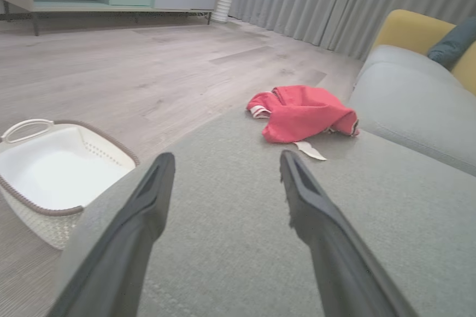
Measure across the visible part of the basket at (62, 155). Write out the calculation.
Actual size ≈ 26.0 cm
Edges: (13, 211), (90, 125)
Size in the image = √((90 - 13)² + (211 - 125)²) = 115 px
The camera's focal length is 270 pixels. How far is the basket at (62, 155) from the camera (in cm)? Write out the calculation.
Depth = focal length · actual size / size in the image = 270 · 26.0 / 115 = 61.0 cm
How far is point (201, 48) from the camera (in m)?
2.193
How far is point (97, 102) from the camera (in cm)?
111.8
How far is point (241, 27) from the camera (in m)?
3.571
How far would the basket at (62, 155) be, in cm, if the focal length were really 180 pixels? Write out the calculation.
Depth = focal length · actual size / size in the image = 180 · 26.0 / 115 = 40.7 cm
